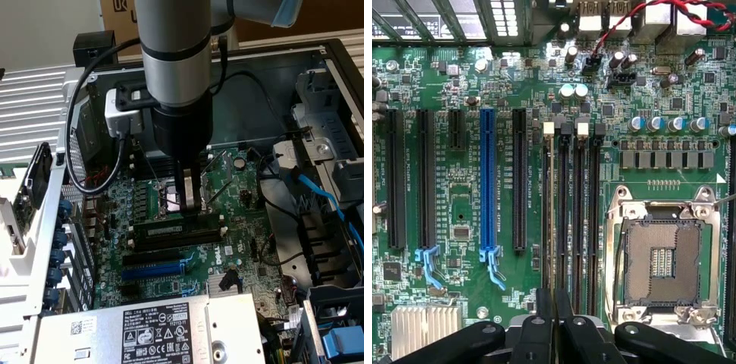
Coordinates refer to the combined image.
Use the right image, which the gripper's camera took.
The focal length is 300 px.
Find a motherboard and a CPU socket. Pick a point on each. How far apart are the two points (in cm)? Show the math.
Motherboard: pixel (463, 220), depth ≈ 20.1 cm
CPU socket: pixel (663, 262), depth ≈ 20.0 cm
Difference across the image ≈ 13.8 cm
Depth difference = 20.1 - 20.0 = 0.1 cm
Straight-line distance = √(difference across the image² + depth difference²) = √(13.8² + 0.1²) = 13.8 cm
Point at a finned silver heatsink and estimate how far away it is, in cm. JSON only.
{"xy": [425, 330], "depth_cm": 19.8}
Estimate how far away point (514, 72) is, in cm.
19.7
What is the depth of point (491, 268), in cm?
18.8
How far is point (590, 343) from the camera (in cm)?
9.3
